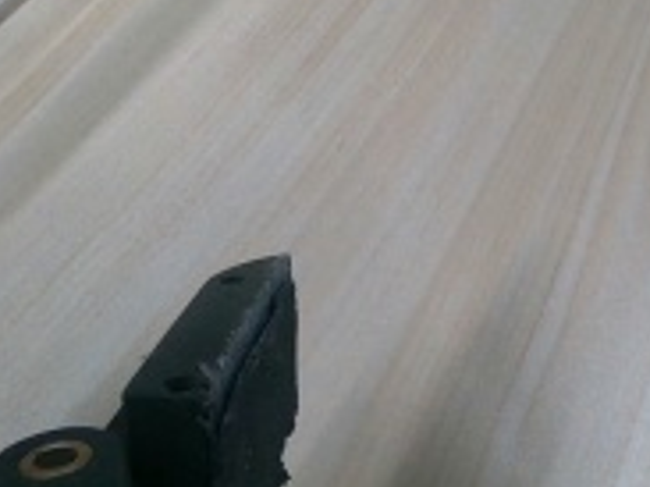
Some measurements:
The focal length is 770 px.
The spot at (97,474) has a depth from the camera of 2.6 in.
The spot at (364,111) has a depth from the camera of 6.4 in.
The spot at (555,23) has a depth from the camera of 7.1 in.
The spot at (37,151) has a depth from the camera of 5.9 in.
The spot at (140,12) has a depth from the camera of 6.6 in.
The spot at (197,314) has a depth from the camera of 3.4 in.
